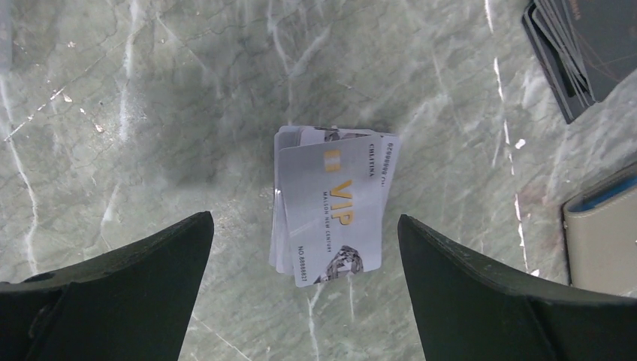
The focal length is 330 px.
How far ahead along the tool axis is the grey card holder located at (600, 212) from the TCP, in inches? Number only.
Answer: 1.9
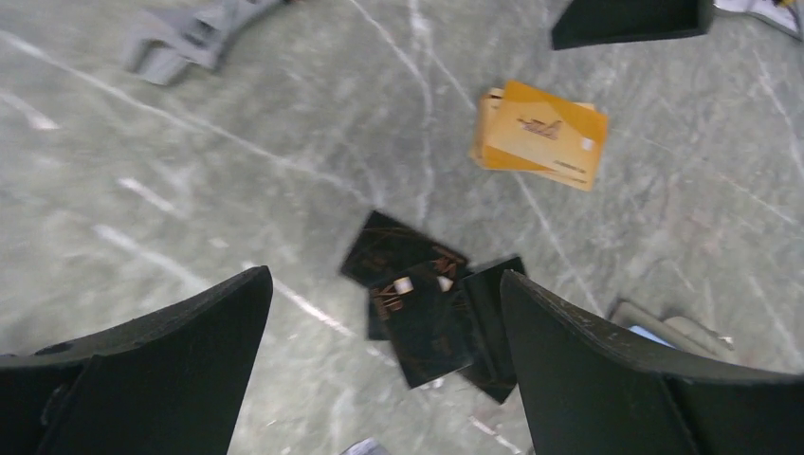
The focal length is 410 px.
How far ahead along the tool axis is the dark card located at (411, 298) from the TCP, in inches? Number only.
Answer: 3.0
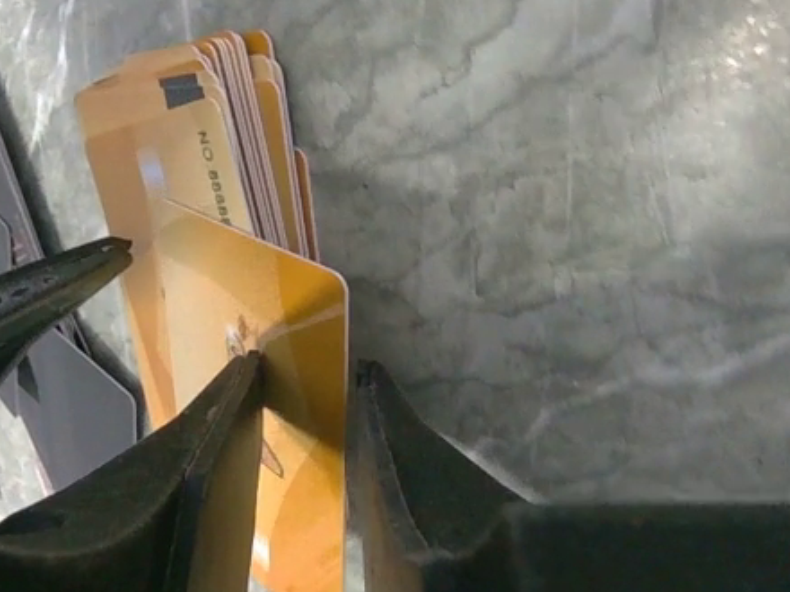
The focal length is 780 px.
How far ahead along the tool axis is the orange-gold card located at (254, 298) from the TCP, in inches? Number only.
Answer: 0.3
